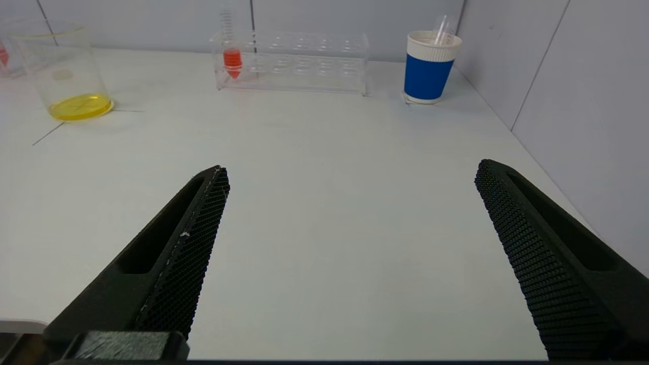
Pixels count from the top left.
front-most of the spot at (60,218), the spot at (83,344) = the spot at (83,344)
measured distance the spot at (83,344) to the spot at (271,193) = 27.2 cm
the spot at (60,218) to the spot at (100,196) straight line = 3.6 cm
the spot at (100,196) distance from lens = 31.7 cm
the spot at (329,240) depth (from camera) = 28.7 cm
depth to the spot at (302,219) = 30.5 cm
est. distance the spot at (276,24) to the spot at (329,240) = 51.1 cm
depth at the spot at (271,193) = 33.2 cm
